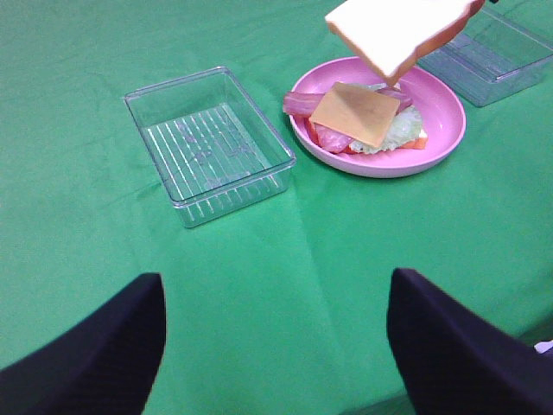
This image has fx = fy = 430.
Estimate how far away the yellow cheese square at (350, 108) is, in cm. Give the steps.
Actual size ≈ 8.4 cm
Edges: (322, 97), (389, 124)
Apparent size = √((389 − 322)² + (124 − 97)²) = 72 px
Depth = focal length × actual size ÷ apparent size = 430 × 8.4 ÷ 72 = 50.2 cm
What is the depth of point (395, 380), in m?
0.34
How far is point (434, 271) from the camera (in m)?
0.40
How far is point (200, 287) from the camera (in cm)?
39.2
